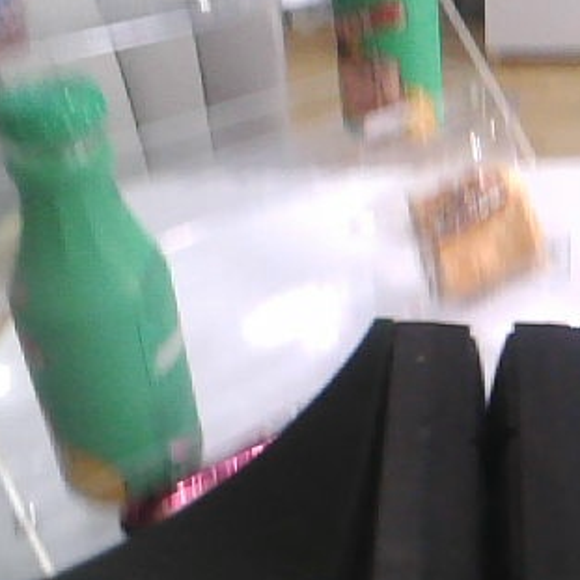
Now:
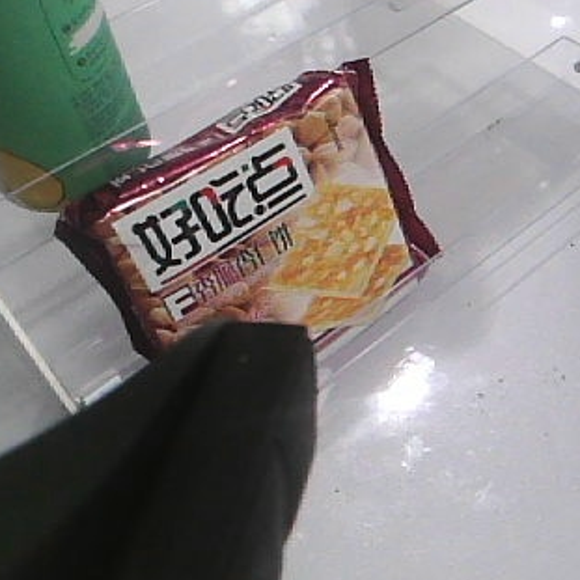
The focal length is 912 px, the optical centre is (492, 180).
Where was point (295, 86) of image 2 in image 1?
hidden
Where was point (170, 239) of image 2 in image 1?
hidden
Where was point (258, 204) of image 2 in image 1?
hidden
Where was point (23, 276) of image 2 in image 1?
hidden
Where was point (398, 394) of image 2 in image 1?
out of view
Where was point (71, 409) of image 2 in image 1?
out of view
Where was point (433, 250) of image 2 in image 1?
hidden
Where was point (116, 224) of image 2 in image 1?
hidden
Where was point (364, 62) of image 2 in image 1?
hidden
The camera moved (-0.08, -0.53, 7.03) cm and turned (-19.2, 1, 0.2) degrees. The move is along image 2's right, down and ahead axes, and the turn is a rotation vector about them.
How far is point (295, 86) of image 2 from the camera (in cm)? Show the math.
Match in image 1: hidden, so can't triangulate
Depth ≈ 40.1 cm
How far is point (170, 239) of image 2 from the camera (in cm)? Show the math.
Match in image 1: hidden, so can't triangulate
Depth ≈ 36.2 cm
